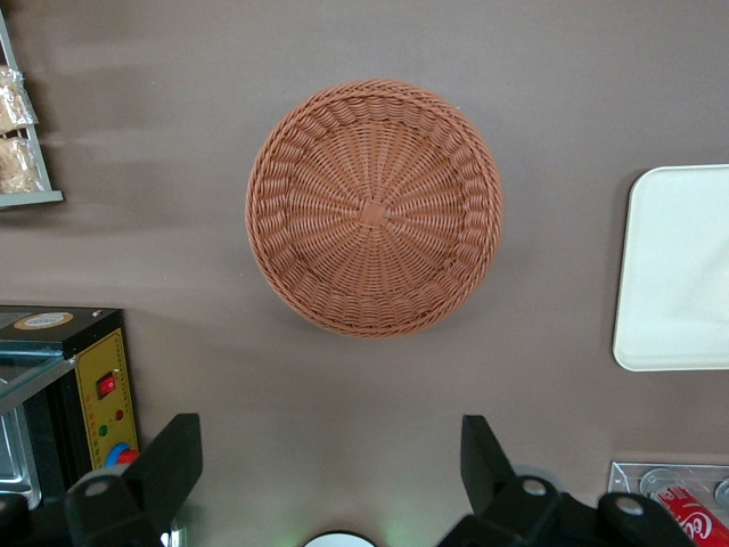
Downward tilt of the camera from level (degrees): 75
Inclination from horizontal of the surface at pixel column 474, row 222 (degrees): 56
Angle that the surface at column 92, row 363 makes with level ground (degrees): 89
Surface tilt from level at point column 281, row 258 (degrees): 57
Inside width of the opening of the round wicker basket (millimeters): 273
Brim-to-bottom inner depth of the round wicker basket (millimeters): 46
